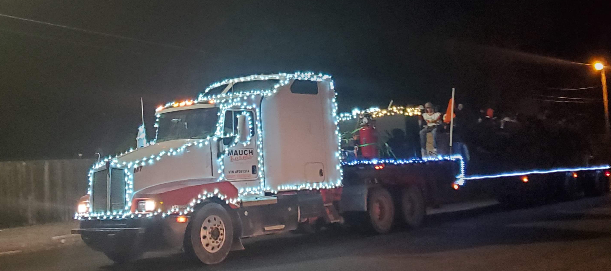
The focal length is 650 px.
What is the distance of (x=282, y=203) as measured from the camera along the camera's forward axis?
12.1 metres

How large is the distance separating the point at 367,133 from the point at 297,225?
325 centimetres

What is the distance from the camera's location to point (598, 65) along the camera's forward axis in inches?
1241

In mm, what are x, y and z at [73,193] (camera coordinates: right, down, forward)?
(-6561, 1629, 18341)

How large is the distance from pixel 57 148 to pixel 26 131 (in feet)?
3.58

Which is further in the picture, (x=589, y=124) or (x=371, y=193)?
(x=589, y=124)

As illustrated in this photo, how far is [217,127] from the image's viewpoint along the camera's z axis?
11372 millimetres

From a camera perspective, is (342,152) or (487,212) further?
(487,212)

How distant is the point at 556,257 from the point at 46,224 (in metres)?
13.1

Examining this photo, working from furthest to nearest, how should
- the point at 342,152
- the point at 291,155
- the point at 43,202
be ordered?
the point at 43,202 → the point at 342,152 → the point at 291,155

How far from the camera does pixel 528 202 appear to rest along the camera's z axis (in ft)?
68.7

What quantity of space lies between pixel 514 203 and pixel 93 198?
1415 cm

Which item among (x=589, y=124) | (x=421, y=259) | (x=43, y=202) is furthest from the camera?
(x=589, y=124)

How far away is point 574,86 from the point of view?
137ft

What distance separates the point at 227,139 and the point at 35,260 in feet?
14.2

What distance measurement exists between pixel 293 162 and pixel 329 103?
1.61 m

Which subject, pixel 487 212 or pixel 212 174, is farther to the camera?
pixel 487 212

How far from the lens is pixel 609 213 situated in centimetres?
1640

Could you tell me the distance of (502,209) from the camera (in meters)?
19.5

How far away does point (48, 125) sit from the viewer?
2114 centimetres

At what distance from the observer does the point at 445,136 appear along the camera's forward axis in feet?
54.3

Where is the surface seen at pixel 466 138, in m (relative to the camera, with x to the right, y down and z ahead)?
(4.29, 0.09, 17.24)

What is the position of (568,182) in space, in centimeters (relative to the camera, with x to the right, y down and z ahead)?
(904, 163, 2221)
